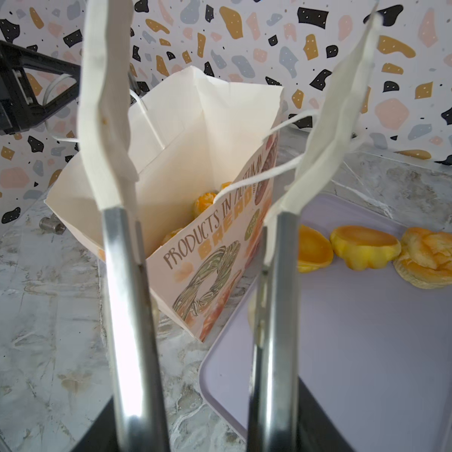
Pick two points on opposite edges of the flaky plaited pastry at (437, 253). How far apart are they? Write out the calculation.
Actual size ≈ 7.6 cm
Edge pixels: (431, 288), (442, 232)
Size in pixels = √((442 - 431)² + (288 - 232)²) = 57 px
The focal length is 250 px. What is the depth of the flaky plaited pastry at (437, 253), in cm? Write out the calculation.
Depth = focal length · actual size / size in pixels = 250 · 7.6 / 57 = 33.3 cm
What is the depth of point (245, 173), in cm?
21.6
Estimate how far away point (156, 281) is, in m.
0.189
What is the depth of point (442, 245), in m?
0.357
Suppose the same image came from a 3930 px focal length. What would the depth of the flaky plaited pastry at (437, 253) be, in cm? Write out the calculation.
Depth = focal length · actual size / size in pixels = 3930 · 7.6 / 57 = 524.0 cm
